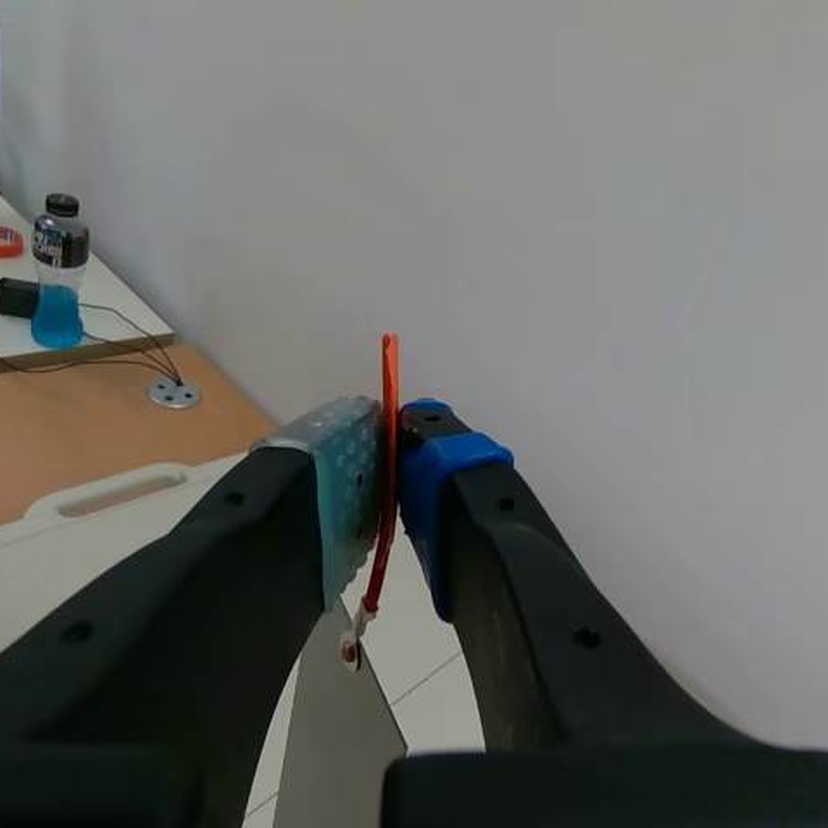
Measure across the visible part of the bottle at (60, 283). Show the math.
True size ≈ 22.5 cm
Opposite edges: (59, 347), (62, 194)
Size in the image = √((62 - 59)² + (347 - 194)²) = 153 px
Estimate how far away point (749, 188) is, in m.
0.56
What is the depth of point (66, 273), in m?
0.95
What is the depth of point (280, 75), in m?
0.86
